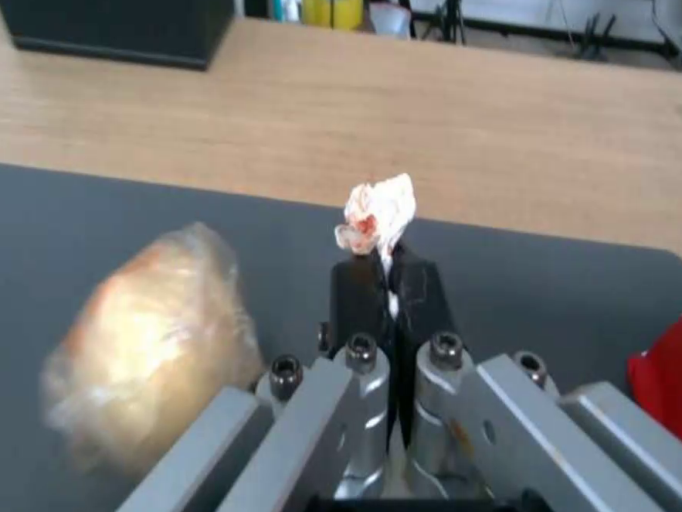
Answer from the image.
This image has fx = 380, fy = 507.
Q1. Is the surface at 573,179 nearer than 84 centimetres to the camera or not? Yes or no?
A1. yes

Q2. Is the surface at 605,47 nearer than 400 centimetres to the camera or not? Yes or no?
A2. yes

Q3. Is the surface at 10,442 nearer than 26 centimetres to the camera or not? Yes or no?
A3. yes

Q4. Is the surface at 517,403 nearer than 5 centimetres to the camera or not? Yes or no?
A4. no

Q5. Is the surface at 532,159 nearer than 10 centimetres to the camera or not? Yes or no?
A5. no

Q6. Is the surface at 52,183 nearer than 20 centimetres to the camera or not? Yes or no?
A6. no

